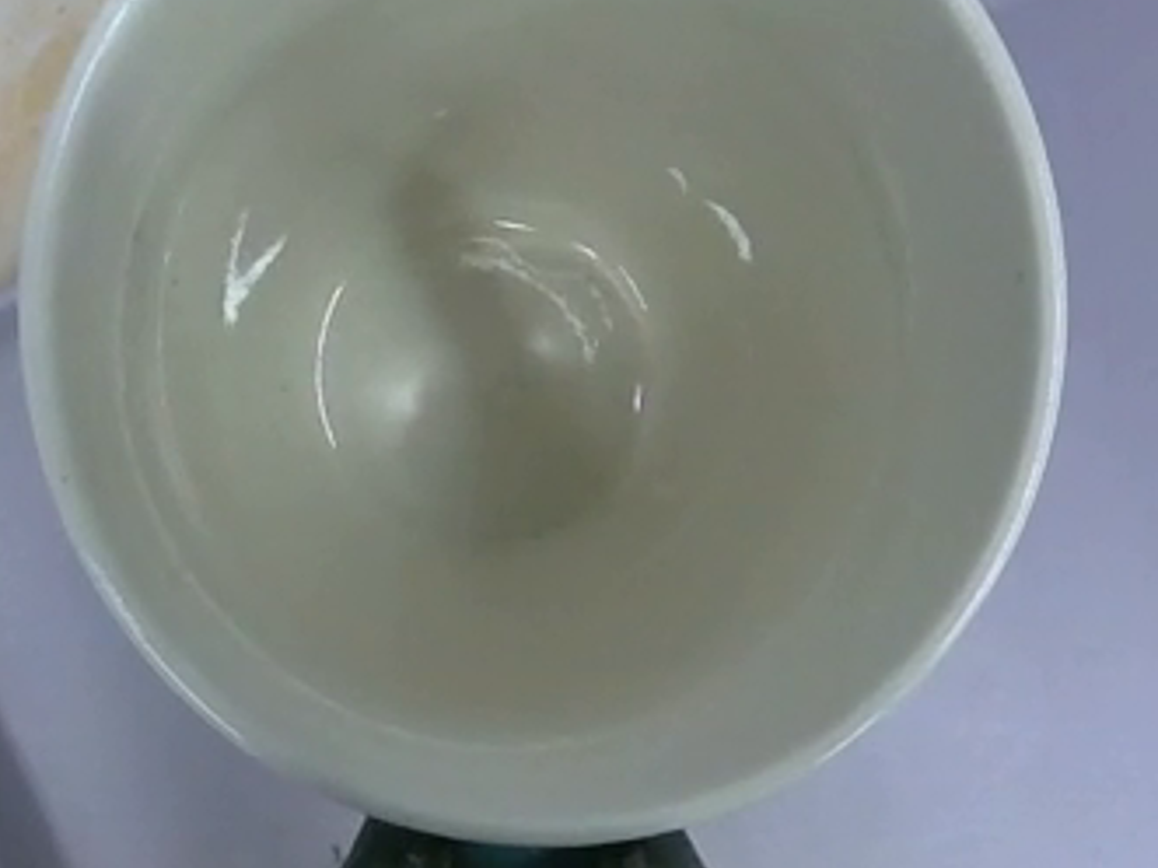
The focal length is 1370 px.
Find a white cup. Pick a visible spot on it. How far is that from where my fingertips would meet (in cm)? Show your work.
Where the fingertips would meet: at (541, 794), depth ~ 14.9 cm
White cup: at (551, 281), depth ~ 17.7 cm
Forward = object depth - fingertip depth = 17.7 - 14.9 = 2.8 cm
Right of the fingertips ~ 0.1 cm
Down from the fingertips ~ -6.3 cm
Straight-line distance = sqrt(forward**2 + right**2 + down**2) = sqrt(2.8**2 + 0.1**2 + (-6.3)**2) = 6.9 cm
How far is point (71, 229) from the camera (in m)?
0.10
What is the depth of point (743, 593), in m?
0.14
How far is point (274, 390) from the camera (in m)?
0.15
